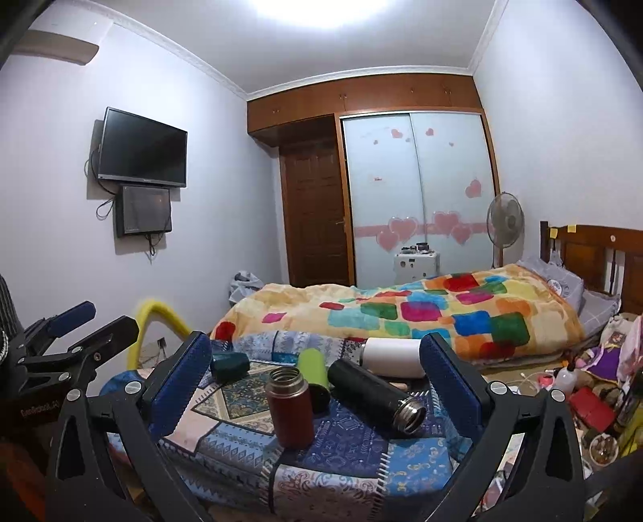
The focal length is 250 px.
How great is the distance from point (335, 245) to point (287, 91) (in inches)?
75.87

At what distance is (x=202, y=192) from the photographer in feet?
5.90

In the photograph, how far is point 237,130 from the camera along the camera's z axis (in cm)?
224.3

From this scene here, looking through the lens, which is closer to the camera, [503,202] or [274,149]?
[503,202]

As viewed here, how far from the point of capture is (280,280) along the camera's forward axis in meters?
3.19

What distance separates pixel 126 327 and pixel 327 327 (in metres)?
0.73

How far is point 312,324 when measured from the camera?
2.719 feet

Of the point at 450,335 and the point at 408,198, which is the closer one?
the point at 450,335

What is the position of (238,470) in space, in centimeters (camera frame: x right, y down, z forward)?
(-10.9, 29.3, 25.4)

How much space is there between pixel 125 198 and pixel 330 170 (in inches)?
93.03

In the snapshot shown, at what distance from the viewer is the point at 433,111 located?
1.88 meters

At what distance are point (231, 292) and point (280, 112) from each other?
1.94 m

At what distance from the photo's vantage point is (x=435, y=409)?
1.123 feet

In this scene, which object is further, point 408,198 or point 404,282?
point 408,198

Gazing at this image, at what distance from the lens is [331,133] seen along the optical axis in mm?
2713

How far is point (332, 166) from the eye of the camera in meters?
2.88

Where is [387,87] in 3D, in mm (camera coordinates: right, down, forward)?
(730, -1799, 1954)

